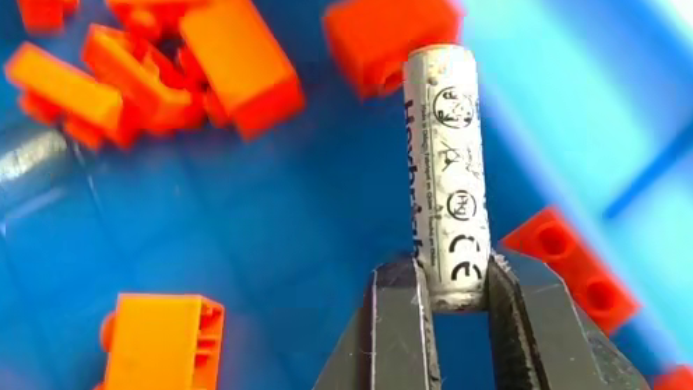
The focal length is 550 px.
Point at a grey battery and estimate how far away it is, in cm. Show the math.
Position in the image: (445, 171)
Opposite edges: (436, 45), (458, 311)
Apparent size = √((458 - 436)² + (311 - 45)²) = 267 px
Actual size ≈ 4.8 cm
Depth = focal length × actual size / apparent size = 550 × 4.8 / 267 = 9.9 cm
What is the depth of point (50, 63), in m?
0.143
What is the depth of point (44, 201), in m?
0.148
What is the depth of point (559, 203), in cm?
12.9
